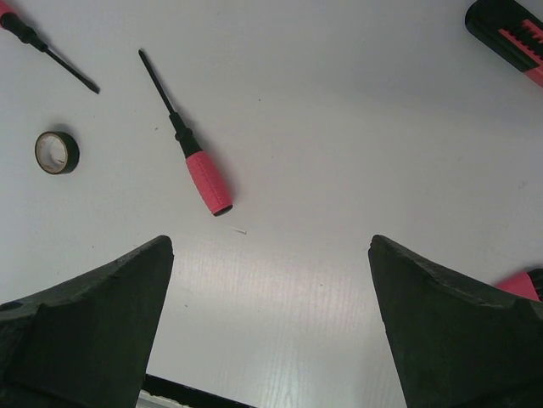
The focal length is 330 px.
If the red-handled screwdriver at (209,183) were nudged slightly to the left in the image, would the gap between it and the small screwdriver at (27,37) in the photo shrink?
yes
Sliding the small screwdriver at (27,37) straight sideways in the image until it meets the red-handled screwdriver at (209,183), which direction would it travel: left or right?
right
